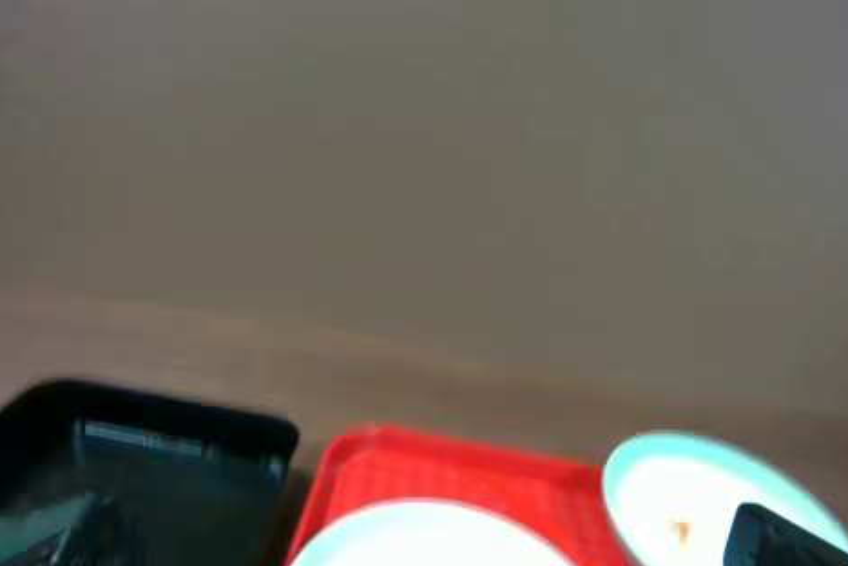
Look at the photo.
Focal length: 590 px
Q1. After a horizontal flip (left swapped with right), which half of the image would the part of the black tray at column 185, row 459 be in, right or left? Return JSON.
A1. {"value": "right"}

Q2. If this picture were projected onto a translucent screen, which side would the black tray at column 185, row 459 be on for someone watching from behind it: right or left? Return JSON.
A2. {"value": "right"}

